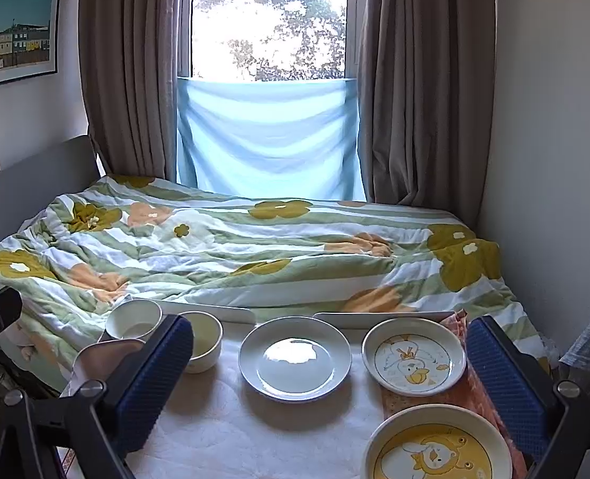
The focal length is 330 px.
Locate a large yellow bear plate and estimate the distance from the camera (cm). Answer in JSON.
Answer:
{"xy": [438, 469], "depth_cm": 31.1}

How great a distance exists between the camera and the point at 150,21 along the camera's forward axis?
4.085ft

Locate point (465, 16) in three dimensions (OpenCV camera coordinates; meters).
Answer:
(0.728, -0.985, 1.038)

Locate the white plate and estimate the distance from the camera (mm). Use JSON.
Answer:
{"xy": [295, 358], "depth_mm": 521}

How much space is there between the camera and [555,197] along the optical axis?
803 millimetres

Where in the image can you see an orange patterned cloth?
(481, 395)

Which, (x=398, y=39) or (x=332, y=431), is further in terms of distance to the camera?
(x=398, y=39)

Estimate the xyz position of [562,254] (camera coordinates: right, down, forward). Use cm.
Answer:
(83.2, 5.9, 76.9)

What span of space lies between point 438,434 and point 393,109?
1.316m

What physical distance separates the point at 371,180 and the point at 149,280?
1.130 m

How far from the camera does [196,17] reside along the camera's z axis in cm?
141.9

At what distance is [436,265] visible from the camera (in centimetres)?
95.6

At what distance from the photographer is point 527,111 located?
3.030 ft

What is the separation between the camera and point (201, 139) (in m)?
1.713

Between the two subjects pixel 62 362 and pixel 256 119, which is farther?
pixel 256 119

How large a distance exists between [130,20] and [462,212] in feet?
6.442

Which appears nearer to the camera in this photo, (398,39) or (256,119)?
(398,39)

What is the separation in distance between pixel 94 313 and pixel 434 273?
1.060 meters

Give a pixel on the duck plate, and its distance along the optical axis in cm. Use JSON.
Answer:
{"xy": [414, 363], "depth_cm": 49.2}

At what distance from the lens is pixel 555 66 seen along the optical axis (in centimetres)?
69.7

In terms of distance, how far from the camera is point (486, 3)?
991mm
